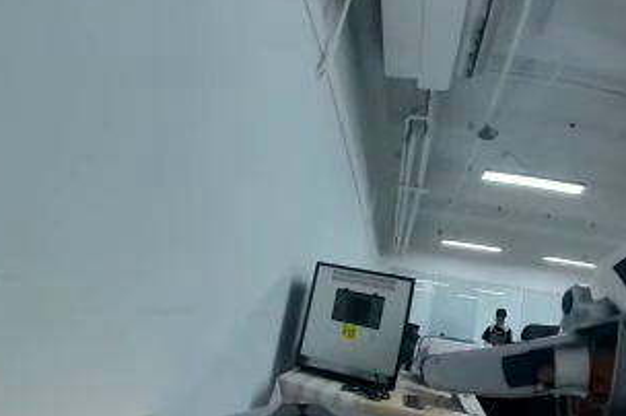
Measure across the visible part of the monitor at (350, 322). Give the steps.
True size ≈ 40.1 cm
Endpoints: (305, 313), (402, 333)
Size in the image = √((402 - 305)² + (333 - 313)²) = 99 px
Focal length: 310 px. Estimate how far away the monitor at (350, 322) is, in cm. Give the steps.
Depth = focal length · true size / size in the image = 310 · 40.1 / 99 = 125.6 cm
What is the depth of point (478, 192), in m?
4.215
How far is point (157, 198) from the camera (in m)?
0.568
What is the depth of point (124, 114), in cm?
45.8
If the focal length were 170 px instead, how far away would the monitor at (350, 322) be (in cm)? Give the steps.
Depth = focal length · true size / size in the image = 170 · 40.1 / 99 = 68.9 cm
